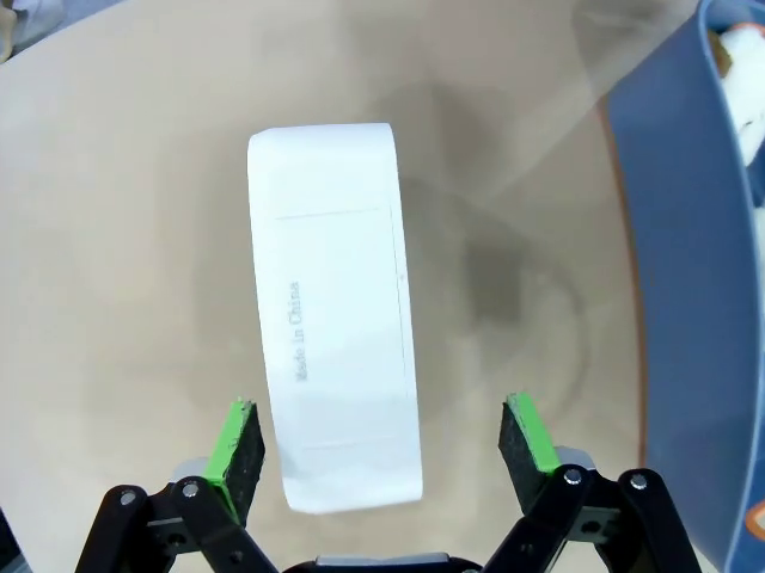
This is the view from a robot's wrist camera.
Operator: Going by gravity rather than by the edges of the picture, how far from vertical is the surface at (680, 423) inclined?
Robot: 4°
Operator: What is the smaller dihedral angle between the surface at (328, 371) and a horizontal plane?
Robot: 1°
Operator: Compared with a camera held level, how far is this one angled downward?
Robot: 86°
